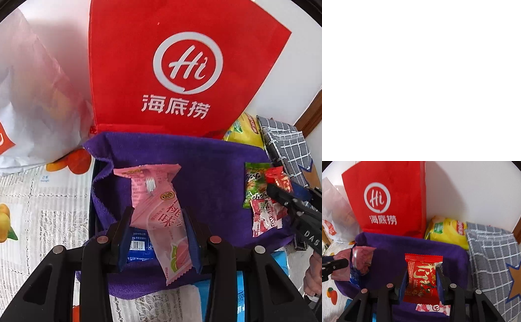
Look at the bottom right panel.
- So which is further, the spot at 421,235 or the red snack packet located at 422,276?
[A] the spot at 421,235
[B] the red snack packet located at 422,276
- A
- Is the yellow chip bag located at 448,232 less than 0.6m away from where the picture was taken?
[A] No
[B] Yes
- B
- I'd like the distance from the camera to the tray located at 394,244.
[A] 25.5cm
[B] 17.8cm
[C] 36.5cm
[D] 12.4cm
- A
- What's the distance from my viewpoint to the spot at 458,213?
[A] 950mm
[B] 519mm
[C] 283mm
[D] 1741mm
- C
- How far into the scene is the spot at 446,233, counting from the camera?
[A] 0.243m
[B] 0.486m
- A
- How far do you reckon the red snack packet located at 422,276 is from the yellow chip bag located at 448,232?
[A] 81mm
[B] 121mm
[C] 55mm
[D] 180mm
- D
